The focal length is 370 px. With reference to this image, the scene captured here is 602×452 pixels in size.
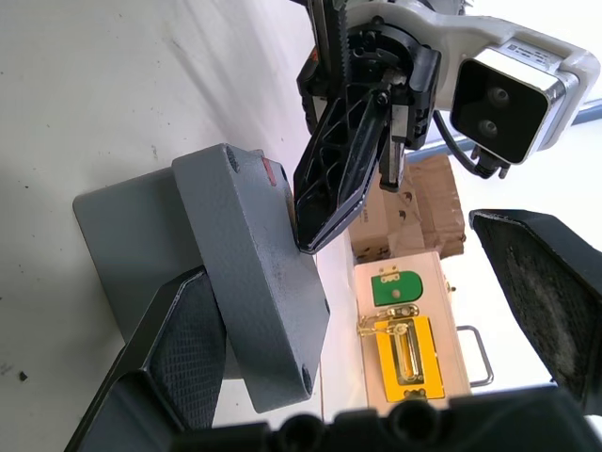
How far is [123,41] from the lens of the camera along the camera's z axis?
5.54 inches

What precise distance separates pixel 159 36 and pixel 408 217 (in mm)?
552

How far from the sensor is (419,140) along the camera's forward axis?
174mm

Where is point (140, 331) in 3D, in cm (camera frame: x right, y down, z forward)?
(-3.0, 1.9, 6.7)

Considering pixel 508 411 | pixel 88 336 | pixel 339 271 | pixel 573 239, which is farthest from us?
pixel 339 271

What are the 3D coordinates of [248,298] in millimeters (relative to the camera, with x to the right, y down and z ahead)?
(-13, 17, 87)

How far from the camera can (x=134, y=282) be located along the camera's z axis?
4.09 inches

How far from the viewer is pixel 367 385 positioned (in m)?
0.469

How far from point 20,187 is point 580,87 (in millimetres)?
187

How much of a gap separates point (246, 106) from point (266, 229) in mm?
181

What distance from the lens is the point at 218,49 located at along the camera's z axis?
0.228m

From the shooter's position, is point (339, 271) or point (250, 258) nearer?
point (250, 258)

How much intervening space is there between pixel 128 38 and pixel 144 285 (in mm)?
103

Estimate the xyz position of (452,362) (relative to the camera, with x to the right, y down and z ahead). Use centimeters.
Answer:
(18.8, 17.0, 46.5)

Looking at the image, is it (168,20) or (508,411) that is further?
(168,20)

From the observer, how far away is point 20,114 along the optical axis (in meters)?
0.094

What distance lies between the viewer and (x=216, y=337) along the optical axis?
0.084 meters

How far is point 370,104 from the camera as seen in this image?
0.141m

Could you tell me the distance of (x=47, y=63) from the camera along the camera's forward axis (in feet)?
0.343

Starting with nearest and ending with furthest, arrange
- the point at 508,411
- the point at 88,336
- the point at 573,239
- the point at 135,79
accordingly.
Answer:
the point at 508,411, the point at 573,239, the point at 88,336, the point at 135,79

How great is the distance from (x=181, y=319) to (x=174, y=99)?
0.131 m

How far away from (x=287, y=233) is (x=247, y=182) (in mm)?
27

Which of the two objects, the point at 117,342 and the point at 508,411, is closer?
the point at 508,411
